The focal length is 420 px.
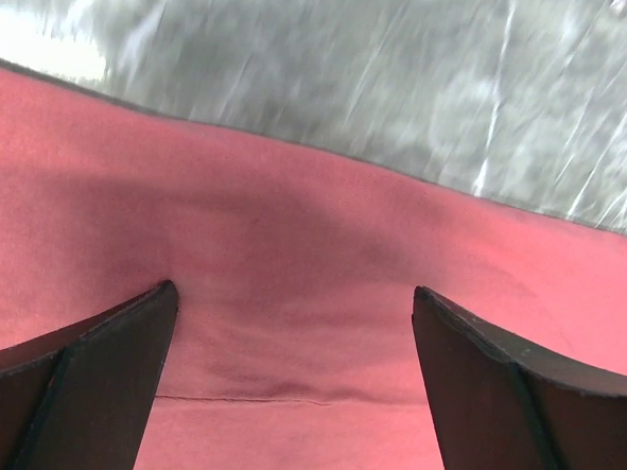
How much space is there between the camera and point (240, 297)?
0.527 feet

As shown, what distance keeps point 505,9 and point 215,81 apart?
0.111 metres

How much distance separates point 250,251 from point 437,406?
0.082 m

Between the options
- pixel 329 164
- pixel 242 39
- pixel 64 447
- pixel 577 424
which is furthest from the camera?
pixel 329 164

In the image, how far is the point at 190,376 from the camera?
16.6cm

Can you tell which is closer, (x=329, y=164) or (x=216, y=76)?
(x=216, y=76)

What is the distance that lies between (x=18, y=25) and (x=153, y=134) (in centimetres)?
4.3

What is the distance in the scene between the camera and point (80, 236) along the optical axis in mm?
135

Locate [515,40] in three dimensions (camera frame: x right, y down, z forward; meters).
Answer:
(0.078, -0.075, 0.162)

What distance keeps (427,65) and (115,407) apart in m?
0.150

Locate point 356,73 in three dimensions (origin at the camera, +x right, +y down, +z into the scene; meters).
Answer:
(0.015, -0.056, 0.146)

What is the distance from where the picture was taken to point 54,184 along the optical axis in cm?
12.6

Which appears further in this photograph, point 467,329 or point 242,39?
point 242,39

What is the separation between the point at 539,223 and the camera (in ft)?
0.657

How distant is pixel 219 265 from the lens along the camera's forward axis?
154 mm

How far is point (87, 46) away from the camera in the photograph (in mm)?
118

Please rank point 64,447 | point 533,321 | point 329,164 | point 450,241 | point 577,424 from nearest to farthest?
point 577,424 < point 64,447 < point 329,164 < point 450,241 < point 533,321

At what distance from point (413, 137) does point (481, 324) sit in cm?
8.3

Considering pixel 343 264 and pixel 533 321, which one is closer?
pixel 343 264

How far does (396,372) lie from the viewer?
0.201 meters

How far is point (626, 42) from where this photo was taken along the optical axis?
180 millimetres

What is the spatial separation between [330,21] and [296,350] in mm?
127

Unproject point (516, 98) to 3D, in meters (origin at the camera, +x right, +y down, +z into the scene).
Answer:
(0.083, -0.056, 0.171)
